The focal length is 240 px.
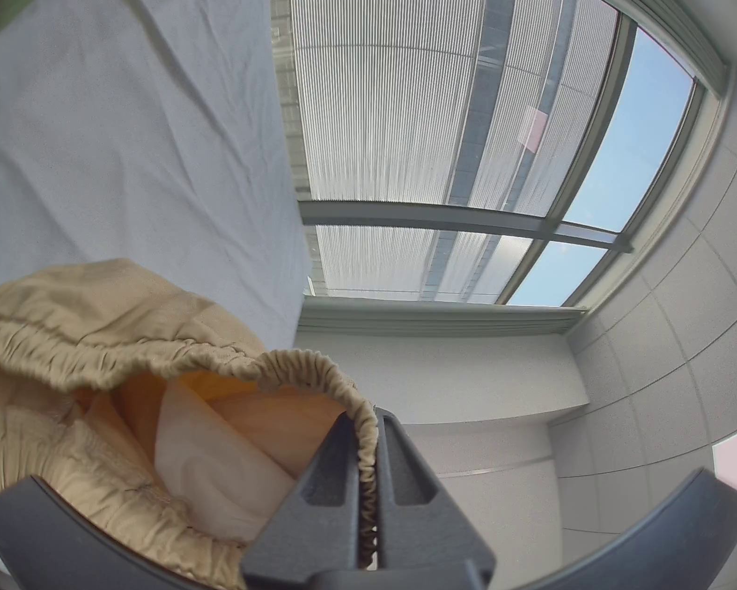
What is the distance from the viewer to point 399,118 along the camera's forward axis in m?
0.99

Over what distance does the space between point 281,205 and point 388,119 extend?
2.163 ft

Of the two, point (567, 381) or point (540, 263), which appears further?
point (567, 381)

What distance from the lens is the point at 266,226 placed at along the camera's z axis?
2.752 feet

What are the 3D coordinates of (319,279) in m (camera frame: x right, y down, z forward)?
(-0.366, -0.119, 1.783)

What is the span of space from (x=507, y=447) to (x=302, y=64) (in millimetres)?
3304

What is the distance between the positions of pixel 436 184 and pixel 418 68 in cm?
62.8

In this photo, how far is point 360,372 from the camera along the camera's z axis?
1955 millimetres

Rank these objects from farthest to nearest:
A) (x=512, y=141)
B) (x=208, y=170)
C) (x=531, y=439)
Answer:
(x=531, y=439) > (x=512, y=141) > (x=208, y=170)

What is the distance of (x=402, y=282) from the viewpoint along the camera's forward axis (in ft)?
5.91

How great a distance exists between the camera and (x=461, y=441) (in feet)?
6.77

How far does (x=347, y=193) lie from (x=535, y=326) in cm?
212.1

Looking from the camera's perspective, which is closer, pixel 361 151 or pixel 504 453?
pixel 361 151

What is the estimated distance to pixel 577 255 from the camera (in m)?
1.59

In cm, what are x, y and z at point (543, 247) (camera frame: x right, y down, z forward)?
(126.4, -33.1, 149.4)

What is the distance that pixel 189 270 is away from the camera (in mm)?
449

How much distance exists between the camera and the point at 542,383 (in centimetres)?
192.3

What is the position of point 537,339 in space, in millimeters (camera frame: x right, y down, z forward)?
(1753, 478, 2192)

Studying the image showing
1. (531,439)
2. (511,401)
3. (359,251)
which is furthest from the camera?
(531,439)

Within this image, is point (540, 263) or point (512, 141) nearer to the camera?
point (512, 141)

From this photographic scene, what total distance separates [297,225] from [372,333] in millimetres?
1211

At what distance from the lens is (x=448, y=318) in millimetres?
1936

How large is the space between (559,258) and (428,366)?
1400mm
